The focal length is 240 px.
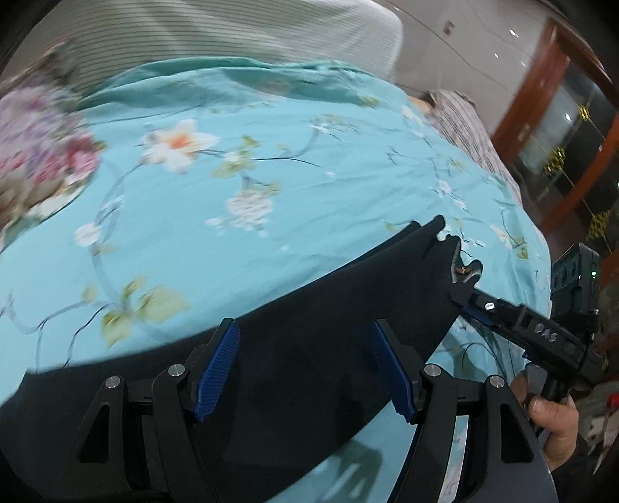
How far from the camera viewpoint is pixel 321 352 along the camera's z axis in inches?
6.13

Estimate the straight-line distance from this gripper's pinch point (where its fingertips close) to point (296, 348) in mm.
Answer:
34

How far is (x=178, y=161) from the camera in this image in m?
0.249

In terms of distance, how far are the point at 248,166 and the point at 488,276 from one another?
0.335 m

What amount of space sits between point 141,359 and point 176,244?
10.7cm

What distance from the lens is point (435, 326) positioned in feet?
0.572

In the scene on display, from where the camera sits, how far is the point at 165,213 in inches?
8.24

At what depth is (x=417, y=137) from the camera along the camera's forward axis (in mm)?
416

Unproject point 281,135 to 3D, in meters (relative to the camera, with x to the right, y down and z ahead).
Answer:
(-0.032, -0.176, 0.302)

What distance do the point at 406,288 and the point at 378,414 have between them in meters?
0.107

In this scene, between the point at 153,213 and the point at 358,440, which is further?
the point at 153,213

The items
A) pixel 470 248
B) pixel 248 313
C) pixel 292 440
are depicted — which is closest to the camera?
pixel 292 440

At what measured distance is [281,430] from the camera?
124mm

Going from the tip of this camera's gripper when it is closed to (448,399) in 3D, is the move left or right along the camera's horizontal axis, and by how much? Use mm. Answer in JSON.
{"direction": "right", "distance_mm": 46}

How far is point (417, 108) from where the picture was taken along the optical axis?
22.44 inches

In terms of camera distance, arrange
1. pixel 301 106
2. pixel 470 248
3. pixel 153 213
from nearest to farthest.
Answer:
1. pixel 153 213
2. pixel 470 248
3. pixel 301 106

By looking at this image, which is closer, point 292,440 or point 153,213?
point 292,440

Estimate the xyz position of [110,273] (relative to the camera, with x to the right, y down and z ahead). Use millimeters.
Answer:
(-173, 12, 161)

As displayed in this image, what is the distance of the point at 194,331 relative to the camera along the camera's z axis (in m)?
0.156

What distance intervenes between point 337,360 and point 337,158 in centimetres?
25.2

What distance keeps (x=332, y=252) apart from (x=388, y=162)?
203 millimetres

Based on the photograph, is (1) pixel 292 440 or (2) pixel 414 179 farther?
(2) pixel 414 179

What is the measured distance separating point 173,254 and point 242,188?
0.104 metres

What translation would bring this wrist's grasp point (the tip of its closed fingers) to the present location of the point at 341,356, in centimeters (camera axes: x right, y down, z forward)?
(2.7, 3.3, 2.7)

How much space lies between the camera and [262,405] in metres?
0.131

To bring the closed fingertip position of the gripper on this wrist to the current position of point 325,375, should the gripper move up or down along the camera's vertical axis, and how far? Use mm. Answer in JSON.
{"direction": "down", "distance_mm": 44}

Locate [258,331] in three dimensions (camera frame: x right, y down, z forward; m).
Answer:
(-0.031, 0.048, 0.155)
